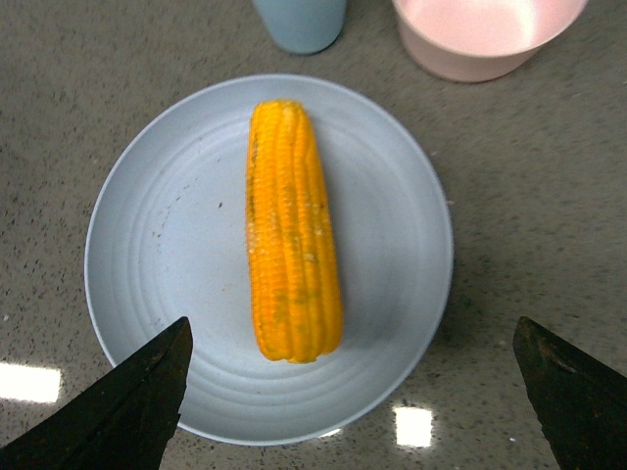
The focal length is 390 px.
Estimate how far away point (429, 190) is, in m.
0.229
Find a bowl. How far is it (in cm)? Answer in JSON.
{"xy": [460, 39], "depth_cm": 27.3}
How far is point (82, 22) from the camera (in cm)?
32.1
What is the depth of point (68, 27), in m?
0.321
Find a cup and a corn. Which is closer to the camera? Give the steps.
Cup: at (304, 26), depth ≈ 25.5 cm
Corn: at (295, 286), depth ≈ 19.9 cm
Depths: 19.9 < 25.5
Closer to the camera: corn
